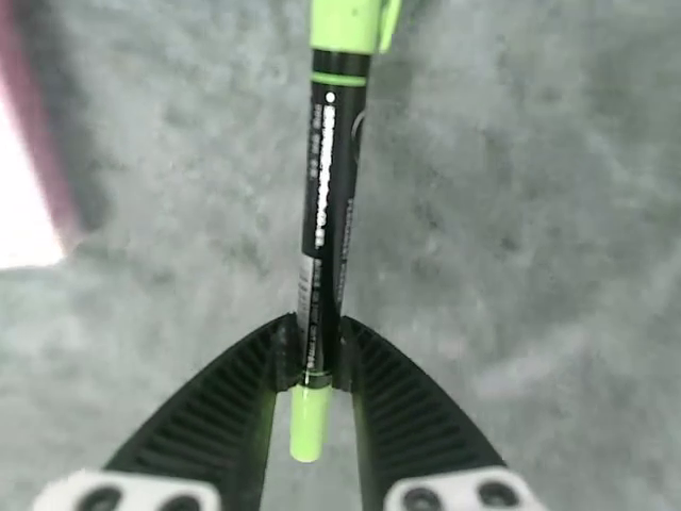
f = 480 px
The green marker seen at (329,213) and pixel (471,258) sit about five centimetres from each other.
The extra depth of pixel (51,456) over the green marker seen at (329,213) is six centimetres.
In this image, the depth of pixel (549,146) is roughly twelve centimetres.
Pixel (416,285) sits thirteen centimetres from the camera.
Pixel (429,296) and pixel (549,146) sit about five centimetres from each other.
Pixel (471,258) has a depth from the camera of thirteen centimetres.
From the viewpoint of this photo, pixel (303,345) is twelve centimetres away.
The camera is separated from pixel (429,296) by thirteen centimetres.
